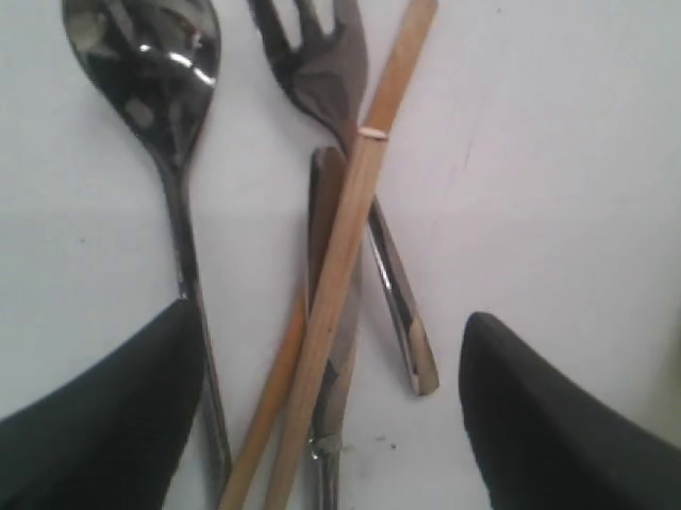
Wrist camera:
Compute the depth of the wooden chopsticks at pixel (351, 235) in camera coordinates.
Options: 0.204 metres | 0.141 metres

0.141 metres

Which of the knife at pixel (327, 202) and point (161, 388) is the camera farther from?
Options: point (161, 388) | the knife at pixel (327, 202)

the knife at pixel (327, 202)

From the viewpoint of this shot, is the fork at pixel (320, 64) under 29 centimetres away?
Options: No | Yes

Yes

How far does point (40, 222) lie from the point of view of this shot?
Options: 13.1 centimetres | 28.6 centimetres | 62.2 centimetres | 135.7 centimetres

13.1 centimetres

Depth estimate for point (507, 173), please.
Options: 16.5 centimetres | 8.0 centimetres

16.5 centimetres

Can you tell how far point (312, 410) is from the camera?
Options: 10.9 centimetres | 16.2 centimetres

16.2 centimetres

